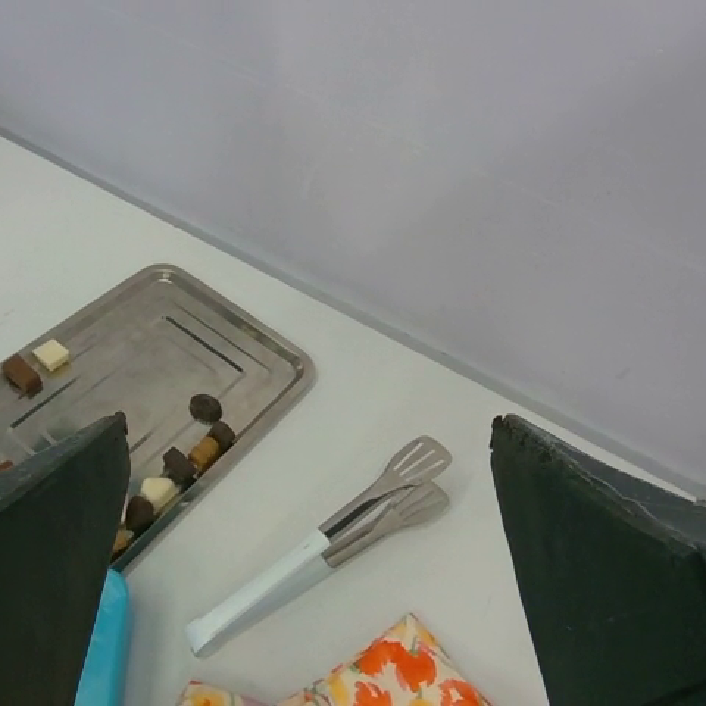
### Is the gap between the fingertips and the pale handle smaller than 0.6 meters?
yes

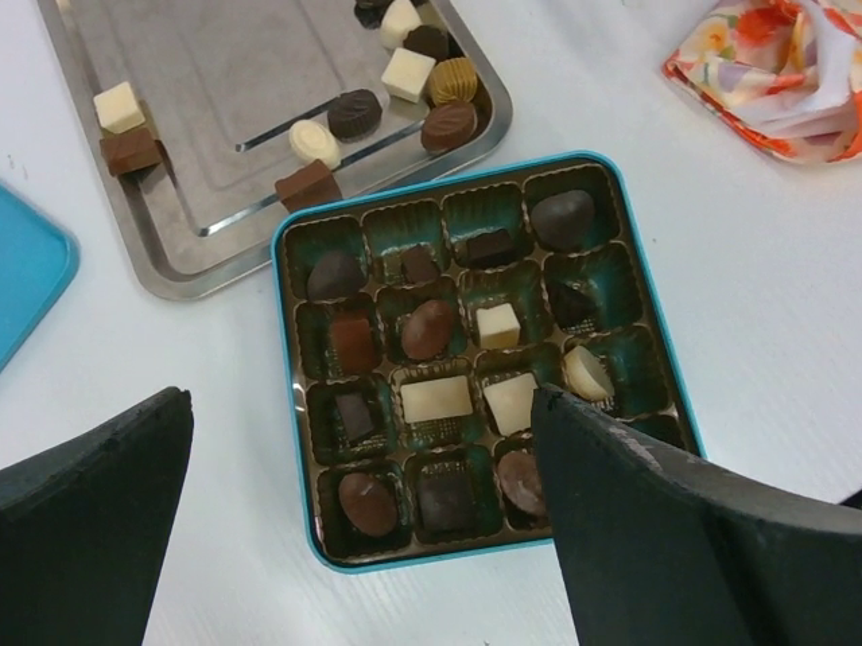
### Is the gap between the fingertips and the cream cube located at 117,106 smaller than 0.15 meters?
no

